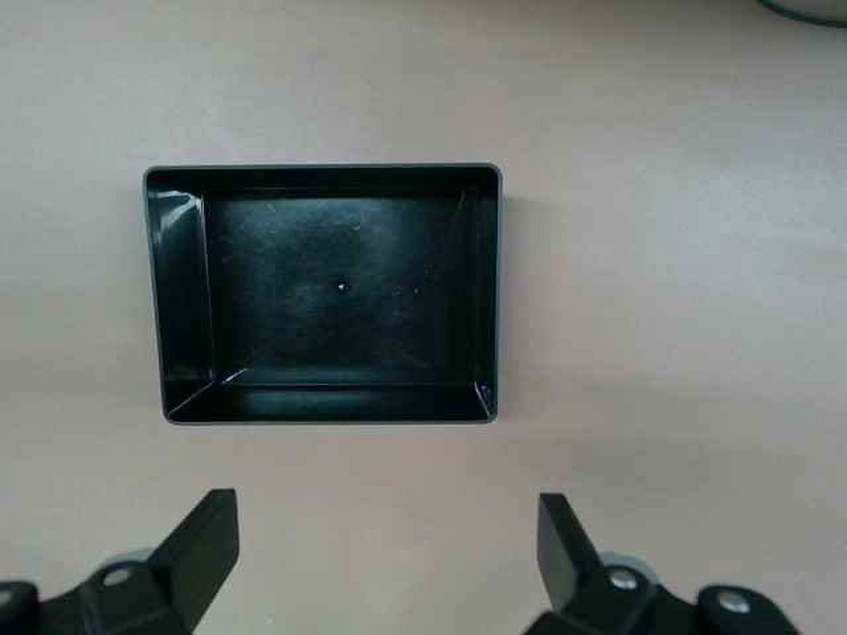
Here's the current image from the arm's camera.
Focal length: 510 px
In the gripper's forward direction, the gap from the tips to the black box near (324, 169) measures 13 in.
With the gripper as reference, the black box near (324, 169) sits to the left.
